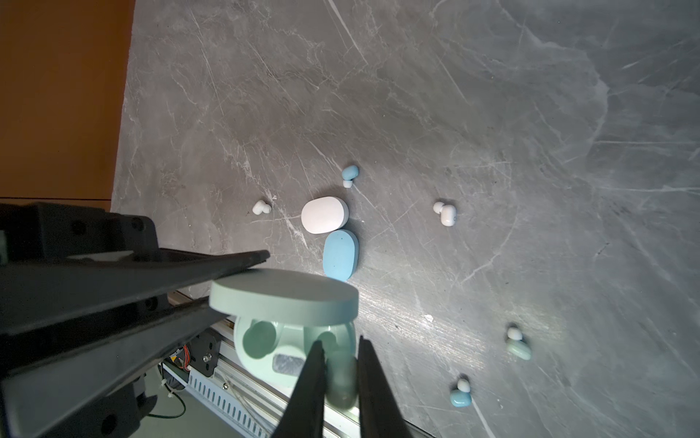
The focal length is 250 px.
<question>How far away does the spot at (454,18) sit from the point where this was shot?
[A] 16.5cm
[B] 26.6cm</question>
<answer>B</answer>
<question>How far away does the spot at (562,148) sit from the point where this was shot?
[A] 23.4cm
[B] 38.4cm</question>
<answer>A</answer>
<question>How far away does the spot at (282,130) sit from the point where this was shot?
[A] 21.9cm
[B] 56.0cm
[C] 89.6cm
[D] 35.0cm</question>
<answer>D</answer>
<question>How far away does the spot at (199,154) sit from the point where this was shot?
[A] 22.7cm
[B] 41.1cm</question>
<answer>B</answer>
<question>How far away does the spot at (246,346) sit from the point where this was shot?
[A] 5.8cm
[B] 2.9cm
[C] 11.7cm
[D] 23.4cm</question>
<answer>C</answer>
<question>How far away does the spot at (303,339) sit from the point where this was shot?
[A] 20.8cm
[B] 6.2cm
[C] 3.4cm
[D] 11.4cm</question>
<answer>D</answer>
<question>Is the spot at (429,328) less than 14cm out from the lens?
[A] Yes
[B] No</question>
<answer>B</answer>
